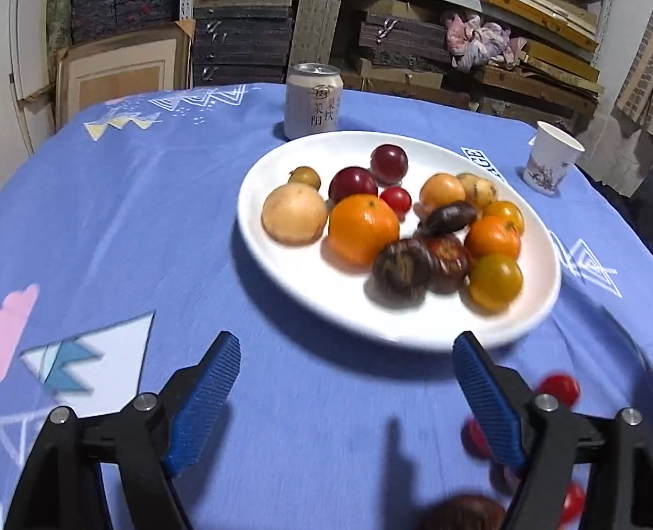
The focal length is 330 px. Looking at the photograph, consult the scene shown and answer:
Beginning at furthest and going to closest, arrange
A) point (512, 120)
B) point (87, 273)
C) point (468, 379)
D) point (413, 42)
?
1. point (413, 42)
2. point (512, 120)
3. point (87, 273)
4. point (468, 379)

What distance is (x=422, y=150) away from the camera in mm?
326

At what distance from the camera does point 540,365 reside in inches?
7.23

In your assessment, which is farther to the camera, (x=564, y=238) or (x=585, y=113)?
(x=585, y=113)

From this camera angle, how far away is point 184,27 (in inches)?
34.77

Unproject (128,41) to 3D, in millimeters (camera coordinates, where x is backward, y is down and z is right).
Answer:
(-862, -839, -780)

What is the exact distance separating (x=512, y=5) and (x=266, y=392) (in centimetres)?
150.9

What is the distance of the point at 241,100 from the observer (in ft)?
1.434

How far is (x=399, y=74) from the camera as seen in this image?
1.141 metres

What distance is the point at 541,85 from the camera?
1.041 metres

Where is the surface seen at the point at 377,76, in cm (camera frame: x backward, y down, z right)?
(-114.8, -75.5, 19.7)

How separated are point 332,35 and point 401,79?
1.104 ft

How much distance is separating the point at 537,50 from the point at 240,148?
1.417 meters

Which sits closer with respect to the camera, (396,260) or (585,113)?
(396,260)

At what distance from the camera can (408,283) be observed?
18.9 centimetres

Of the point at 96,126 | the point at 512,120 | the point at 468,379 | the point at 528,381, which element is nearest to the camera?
the point at 468,379

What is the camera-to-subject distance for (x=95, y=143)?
33.5cm

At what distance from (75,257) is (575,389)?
1.207 ft

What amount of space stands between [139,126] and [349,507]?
0.475 meters

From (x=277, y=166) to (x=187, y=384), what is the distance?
0.219 metres

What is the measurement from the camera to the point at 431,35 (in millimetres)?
1032

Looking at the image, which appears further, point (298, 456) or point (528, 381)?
point (528, 381)

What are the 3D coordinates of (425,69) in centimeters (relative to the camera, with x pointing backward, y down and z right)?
(-113.0, -80.4, 40.2)
